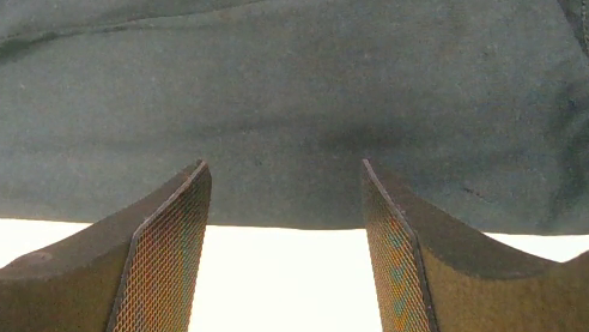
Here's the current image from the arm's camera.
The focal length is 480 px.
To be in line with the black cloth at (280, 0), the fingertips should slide 3 mm left.
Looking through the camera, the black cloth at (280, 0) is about 198 mm away.
